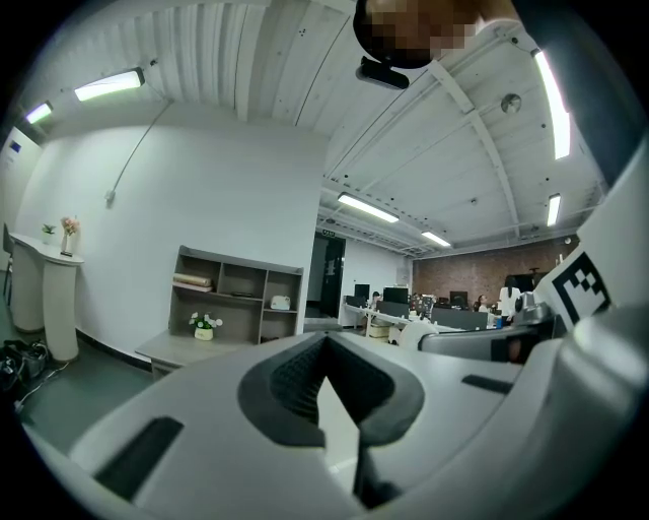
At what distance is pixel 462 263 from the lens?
3.834m

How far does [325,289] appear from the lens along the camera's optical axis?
4581 millimetres

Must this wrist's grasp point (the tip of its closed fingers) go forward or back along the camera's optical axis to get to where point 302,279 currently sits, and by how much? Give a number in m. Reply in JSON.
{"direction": "forward", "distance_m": 0.975}

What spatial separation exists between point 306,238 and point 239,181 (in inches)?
28.34

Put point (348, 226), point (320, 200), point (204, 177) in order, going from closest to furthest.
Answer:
1. point (204, 177)
2. point (320, 200)
3. point (348, 226)

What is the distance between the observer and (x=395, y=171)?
6.184 ft

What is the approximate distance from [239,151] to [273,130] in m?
0.444

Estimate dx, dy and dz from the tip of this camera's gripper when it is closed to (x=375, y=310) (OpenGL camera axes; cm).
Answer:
(104.9, -99.8, -293.7)

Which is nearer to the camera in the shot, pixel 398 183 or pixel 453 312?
pixel 453 312

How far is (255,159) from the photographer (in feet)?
3.634

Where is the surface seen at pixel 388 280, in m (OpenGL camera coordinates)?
(2.186, -0.704, -5.018)

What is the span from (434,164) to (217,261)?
259.5 centimetres

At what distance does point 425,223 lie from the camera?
130.31 inches

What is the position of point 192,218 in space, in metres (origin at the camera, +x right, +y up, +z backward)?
(-0.956, 0.299, -0.870)

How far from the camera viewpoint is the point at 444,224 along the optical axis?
3116 millimetres

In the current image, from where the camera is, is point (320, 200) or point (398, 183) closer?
point (398, 183)

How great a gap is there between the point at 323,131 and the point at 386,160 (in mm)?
898

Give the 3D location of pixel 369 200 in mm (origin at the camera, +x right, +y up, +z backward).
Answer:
(825, 1122, -2690)

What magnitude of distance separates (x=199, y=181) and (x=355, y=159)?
1815 millimetres

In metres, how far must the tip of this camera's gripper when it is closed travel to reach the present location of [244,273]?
1.086

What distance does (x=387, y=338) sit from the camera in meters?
3.028

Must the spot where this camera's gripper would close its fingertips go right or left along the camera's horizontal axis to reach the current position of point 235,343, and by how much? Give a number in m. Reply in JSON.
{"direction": "left", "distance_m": 0.610}

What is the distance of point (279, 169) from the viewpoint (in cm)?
119.9

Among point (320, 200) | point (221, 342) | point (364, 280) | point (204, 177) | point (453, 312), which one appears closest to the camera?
point (221, 342)

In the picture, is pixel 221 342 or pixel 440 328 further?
pixel 440 328

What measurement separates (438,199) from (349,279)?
3010mm

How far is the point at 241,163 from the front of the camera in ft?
3.464
